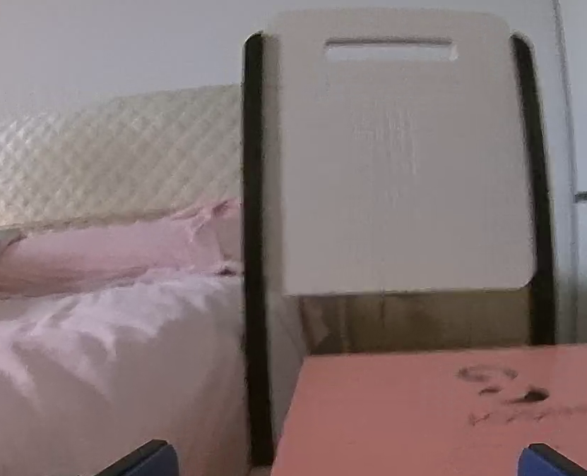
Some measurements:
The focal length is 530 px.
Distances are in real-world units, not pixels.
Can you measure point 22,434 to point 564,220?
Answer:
A string stretched from point 22,434 to point 564,220 would measure 150.3 centimetres.
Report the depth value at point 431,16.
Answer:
The camera depth at point 431,16 is 58.5 centimetres.
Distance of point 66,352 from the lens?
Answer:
The estimated depth of point 66,352 from the camera is 31.8 centimetres.
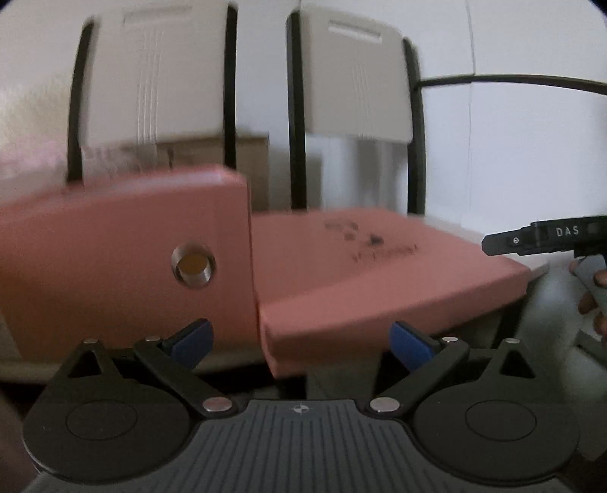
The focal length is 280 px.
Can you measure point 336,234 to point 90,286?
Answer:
A string stretched from point 336,234 to point 90,286 would measure 28.5 centimetres.
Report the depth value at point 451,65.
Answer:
The camera depth at point 451,65 is 49.1 centimetres.
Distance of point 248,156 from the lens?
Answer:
The estimated depth of point 248,156 from the camera is 95.5 centimetres.
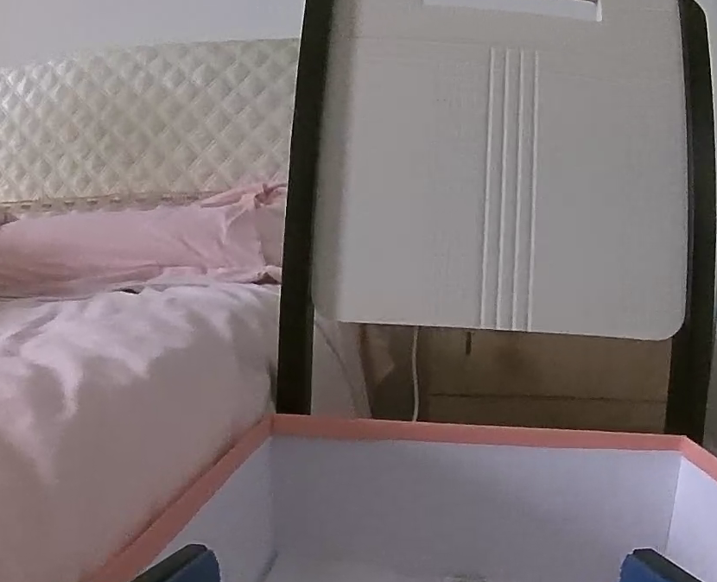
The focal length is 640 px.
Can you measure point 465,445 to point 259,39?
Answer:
A string stretched from point 465,445 to point 259,39 would measure 116.2 centimetres.
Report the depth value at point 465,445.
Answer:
The camera depth at point 465,445 is 43.1 centimetres.
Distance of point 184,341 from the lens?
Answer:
The estimated depth of point 184,341 from the camera is 43.8 centimetres.
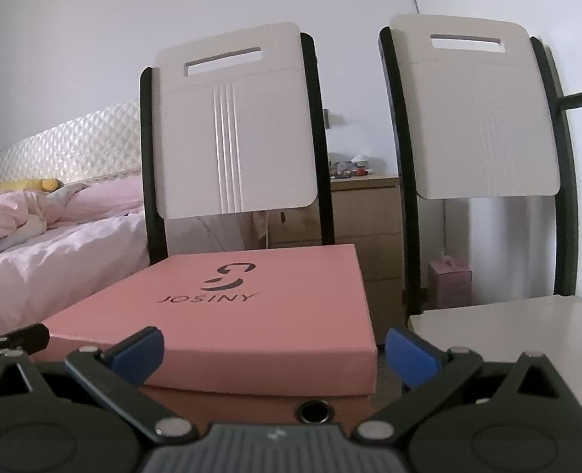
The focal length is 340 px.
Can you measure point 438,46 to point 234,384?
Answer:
A string stretched from point 438,46 to point 234,384 would measure 60.1 centimetres.
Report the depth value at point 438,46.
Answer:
The camera depth at point 438,46 is 49.6 centimetres.
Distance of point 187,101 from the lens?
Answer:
The estimated depth of point 187,101 from the camera is 57.1 centimetres.
